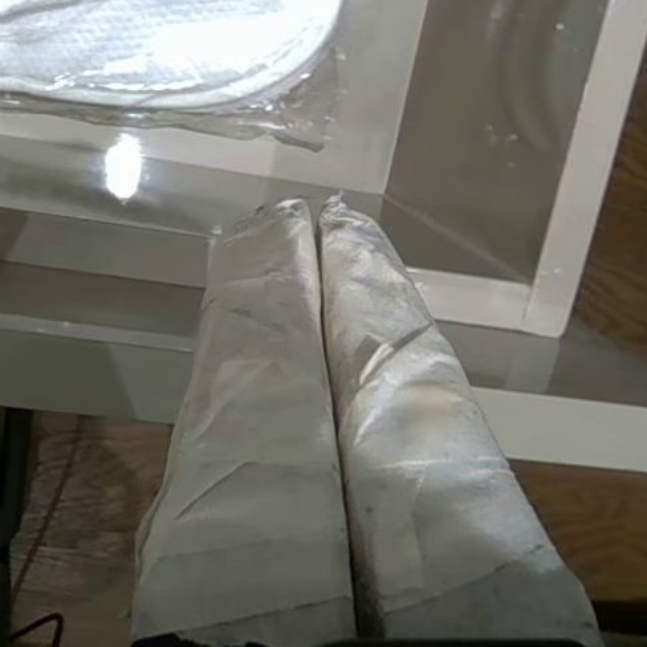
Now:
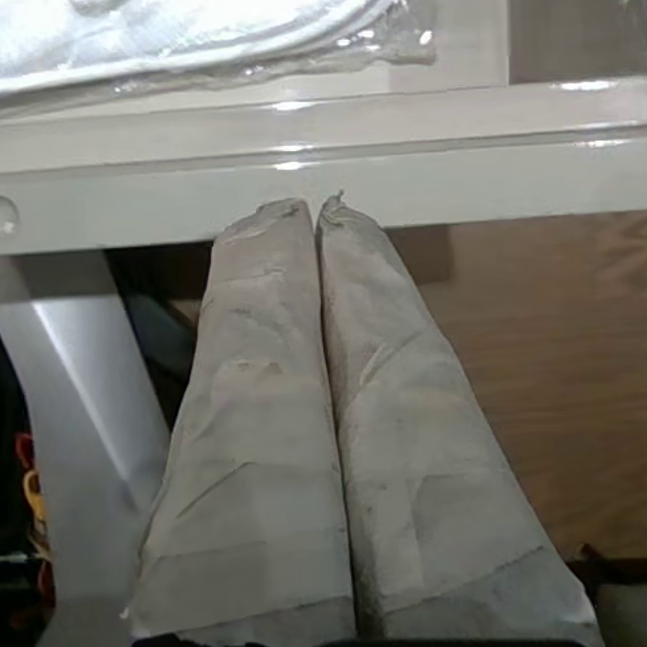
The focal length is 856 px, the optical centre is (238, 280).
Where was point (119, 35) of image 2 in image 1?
[4, 50]
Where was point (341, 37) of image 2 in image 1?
[237, 108]
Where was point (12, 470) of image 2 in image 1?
out of view
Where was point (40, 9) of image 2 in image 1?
out of view
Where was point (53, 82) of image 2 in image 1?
out of view
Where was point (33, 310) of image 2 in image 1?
out of view
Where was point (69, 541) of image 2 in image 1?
out of view
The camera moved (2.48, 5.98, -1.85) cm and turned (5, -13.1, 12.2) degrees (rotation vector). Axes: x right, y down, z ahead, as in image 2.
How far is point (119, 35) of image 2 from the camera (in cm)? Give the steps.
Same point in image 1: (4, 50)
Lens distortion: small
With the camera's turn undone = (4, 50) rotated by (-5, 13.1, -12.2) degrees = (173, 167)
Disparity in y = 167 - 35 = 132 px
Pixels from centre = 167 - 280 = -113 px
Depth = (focal length * move down - pixels from centre * move ahead) / disparity = (856 * 5.98 - (-113) * (-1.85)) / 132 = (5118.88 - 209.05) / 132 = 4909.83 / 132 = 37.2 cm
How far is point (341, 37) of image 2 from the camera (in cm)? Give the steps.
Same point in image 1: (237, 108)
Lens distortion: small
With the camera's turn undone = (237, 108) rotated by (-5, 13.1, -12.2) degrees = (404, 165)
Disparity in y = 165 - 37 = 128 px
Pixels from centre = 165 - 280 = -115 px
Depth = (focal length * move down - pixels from centre * move ahead) / disparity = (856 * 5.98 - (-115) * (-1.85)) / 128 = (5118.88 - 212.75) / 128 = 4906.13 / 128 = 38.3 cm
